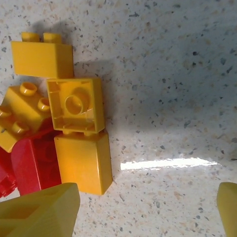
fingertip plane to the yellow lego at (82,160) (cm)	2.9
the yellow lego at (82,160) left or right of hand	left
